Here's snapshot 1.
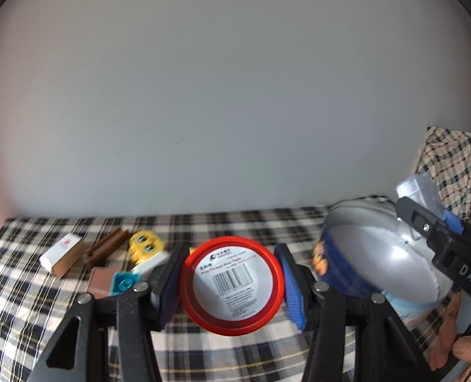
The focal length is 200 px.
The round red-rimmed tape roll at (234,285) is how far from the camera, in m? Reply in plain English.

Its depth is about 0.091 m.

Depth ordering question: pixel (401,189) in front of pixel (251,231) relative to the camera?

Yes.

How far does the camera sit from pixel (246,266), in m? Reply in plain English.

Estimated at 0.096 m.

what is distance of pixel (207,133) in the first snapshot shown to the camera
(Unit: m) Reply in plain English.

It's 0.350 m away.

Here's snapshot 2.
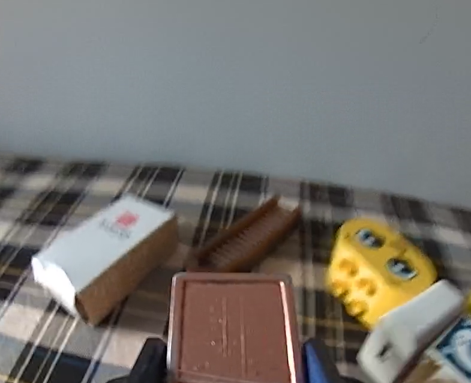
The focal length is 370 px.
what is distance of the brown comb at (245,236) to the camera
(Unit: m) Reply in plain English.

Close to 0.216 m.

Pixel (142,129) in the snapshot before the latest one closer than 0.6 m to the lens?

Yes.

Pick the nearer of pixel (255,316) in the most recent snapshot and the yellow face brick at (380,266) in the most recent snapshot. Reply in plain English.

Pixel (255,316) in the most recent snapshot is the nearer one.

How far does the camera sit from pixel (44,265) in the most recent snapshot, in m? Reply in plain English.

The camera is 0.167 m from pixel (44,265) in the most recent snapshot.

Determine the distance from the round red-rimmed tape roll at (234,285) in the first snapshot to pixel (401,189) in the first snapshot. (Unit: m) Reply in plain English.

Roughly 0.147 m.

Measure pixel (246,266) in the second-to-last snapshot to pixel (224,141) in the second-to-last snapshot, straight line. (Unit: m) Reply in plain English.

0.296 m

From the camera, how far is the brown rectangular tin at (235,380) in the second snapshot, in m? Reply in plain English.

Close to 0.096 m.

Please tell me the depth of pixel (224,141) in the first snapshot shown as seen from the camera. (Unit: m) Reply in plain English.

Roughly 0.361 m.

